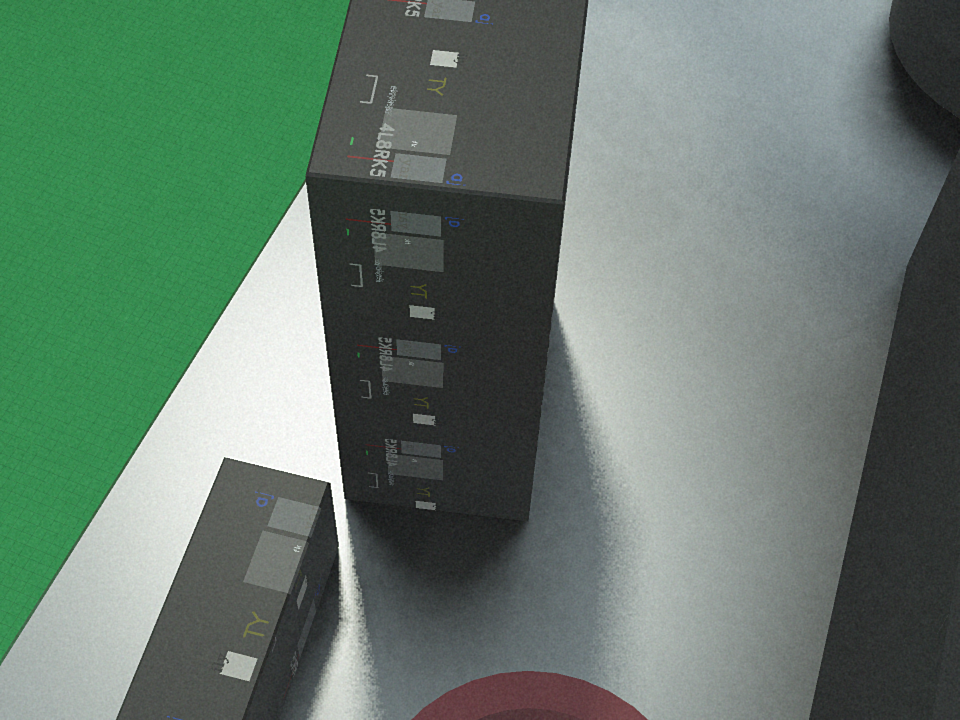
[INFO] the box @ 443,242 observed depth (inches): 14
[INFO] range the surface at 628,585 to the box @ 443,242 (inches): 7
[INFO] camera-to-surface at 295,515 distance (inches): 17
[INFO] lens-to-surface at 628,585 distance (inches): 19
[INFO] the surface at 311,189 camera depth (inches): 14
[INFO] the surface at 866,559 distance from lens (inches): 17
